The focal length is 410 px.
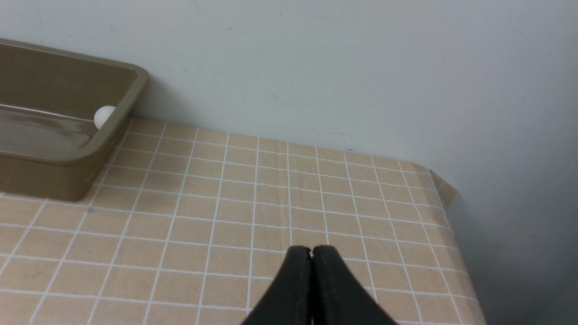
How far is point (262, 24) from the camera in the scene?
55.2 centimetres

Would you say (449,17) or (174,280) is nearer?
(174,280)

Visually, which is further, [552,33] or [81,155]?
[552,33]

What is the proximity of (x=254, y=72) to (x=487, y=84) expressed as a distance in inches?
13.59

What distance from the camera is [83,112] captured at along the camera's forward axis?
1.949ft

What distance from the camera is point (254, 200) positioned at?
0.543 meters

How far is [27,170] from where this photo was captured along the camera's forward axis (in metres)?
0.427

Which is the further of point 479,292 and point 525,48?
point 479,292

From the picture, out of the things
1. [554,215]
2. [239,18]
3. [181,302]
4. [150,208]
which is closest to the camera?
[181,302]

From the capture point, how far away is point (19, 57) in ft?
1.811

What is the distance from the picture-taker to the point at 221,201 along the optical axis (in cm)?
52.9

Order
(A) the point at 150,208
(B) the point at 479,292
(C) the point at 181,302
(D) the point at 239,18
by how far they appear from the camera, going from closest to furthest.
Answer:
(C) the point at 181,302 → (A) the point at 150,208 → (D) the point at 239,18 → (B) the point at 479,292

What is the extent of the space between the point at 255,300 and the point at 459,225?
0.518 m

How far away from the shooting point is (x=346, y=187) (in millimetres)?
605

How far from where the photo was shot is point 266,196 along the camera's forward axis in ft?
1.819

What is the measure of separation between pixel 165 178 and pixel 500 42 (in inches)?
19.43

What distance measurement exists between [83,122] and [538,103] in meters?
0.679

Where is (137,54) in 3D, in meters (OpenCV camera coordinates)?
(-0.224, -0.161, 0.576)

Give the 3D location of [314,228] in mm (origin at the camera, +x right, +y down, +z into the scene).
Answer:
(21, 75, 525)

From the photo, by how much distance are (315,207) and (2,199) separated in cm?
36.8

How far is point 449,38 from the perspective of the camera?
1.863ft

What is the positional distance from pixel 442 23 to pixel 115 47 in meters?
0.448

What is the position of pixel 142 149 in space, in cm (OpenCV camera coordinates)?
(-21.8, -2.8, 57.4)
